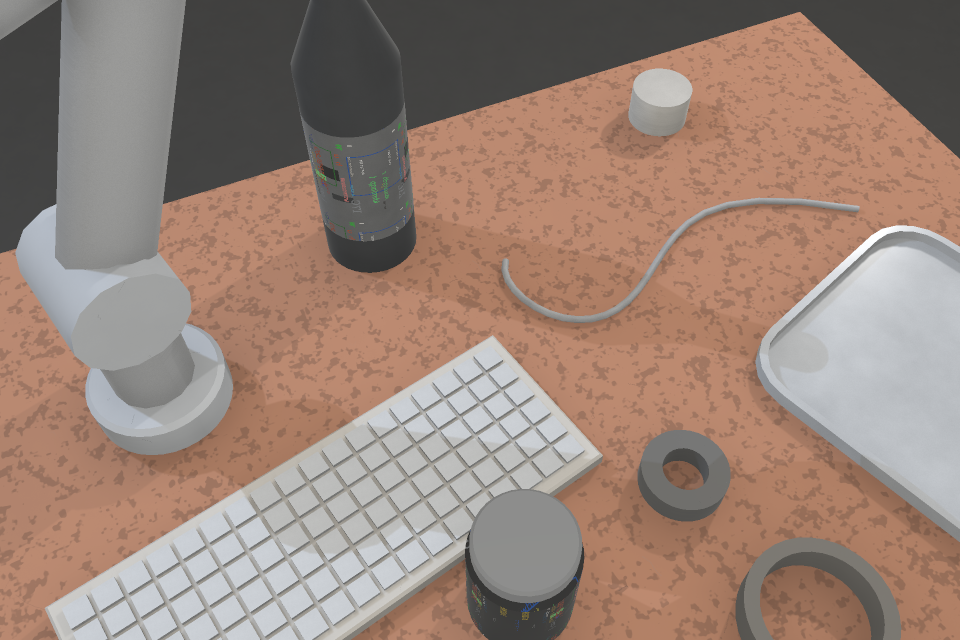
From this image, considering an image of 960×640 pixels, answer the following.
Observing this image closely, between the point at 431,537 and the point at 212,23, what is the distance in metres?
1.867

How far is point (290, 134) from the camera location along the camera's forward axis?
1.919 m

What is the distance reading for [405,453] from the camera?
63.5 centimetres

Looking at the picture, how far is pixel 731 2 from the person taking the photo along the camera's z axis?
7.187ft

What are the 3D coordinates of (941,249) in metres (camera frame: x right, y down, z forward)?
(0.389, -0.059, 0.760)

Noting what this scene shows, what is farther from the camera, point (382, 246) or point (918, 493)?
point (382, 246)

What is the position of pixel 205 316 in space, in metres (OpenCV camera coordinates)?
(-0.221, -0.003, 0.727)

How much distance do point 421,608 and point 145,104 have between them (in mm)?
350

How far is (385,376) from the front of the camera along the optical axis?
2.272ft

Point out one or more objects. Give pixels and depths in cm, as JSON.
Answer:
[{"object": "cylinder", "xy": [659, 102], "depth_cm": 82.5}, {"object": "jar", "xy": [523, 566], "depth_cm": 50.0}]

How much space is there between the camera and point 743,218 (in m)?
0.788

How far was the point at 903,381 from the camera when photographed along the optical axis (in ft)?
2.248

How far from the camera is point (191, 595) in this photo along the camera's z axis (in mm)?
575

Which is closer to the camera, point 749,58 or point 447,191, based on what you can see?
point 447,191

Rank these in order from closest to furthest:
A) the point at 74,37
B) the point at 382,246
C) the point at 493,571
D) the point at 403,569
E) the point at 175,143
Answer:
the point at 74,37
the point at 493,571
the point at 403,569
the point at 382,246
the point at 175,143

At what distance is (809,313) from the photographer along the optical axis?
0.723m

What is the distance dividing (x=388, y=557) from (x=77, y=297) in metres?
0.252

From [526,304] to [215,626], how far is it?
1.089 ft
